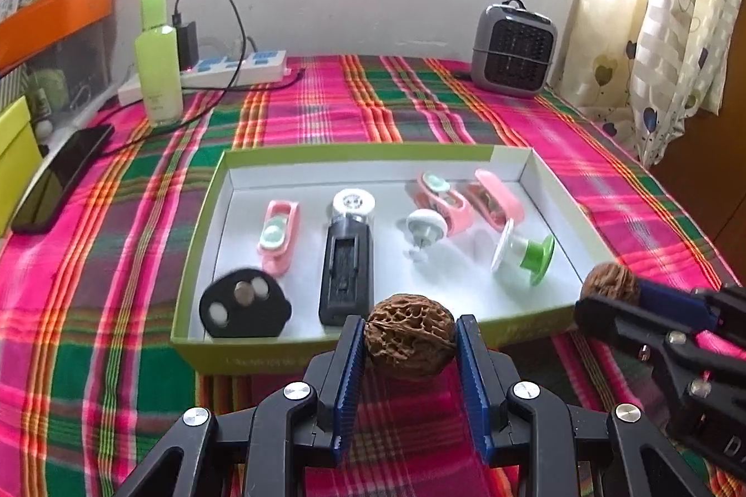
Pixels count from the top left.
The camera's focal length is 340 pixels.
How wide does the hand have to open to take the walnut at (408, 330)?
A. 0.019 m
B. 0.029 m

B

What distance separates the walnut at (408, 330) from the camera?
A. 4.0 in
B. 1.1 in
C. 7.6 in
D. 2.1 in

A

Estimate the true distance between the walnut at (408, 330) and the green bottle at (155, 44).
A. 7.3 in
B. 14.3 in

B

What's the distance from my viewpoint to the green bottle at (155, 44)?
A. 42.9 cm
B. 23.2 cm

B

